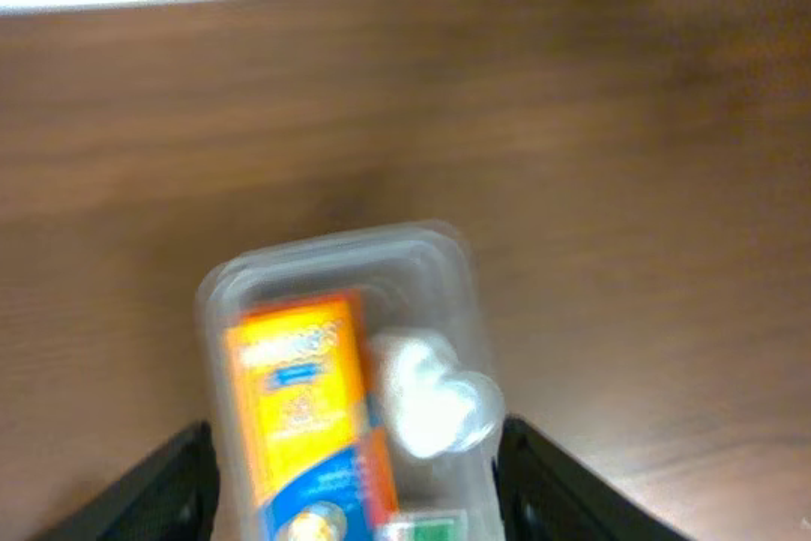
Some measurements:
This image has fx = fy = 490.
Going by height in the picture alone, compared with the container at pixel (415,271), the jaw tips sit lower.
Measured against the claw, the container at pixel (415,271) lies right.
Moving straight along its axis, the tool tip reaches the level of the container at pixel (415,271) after 10.1 inches.
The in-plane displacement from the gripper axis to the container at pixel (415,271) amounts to 1.6 inches to the right and 3.5 inches down.
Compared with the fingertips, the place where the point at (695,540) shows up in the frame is lower.
